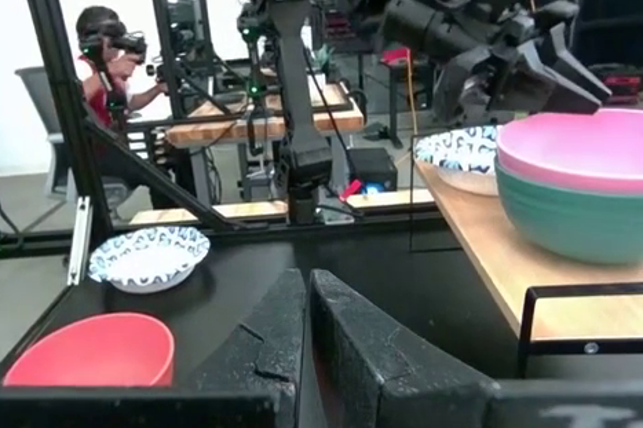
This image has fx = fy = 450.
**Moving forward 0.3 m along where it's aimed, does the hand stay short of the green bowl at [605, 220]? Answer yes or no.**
No.

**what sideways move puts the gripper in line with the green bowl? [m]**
0.201 m to the right.

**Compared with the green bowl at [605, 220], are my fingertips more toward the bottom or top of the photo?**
Bottom.

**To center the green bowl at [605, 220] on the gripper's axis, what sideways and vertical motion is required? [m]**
0.201 m to the right; 0.045 m down.

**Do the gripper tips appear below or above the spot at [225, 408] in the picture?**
Above.

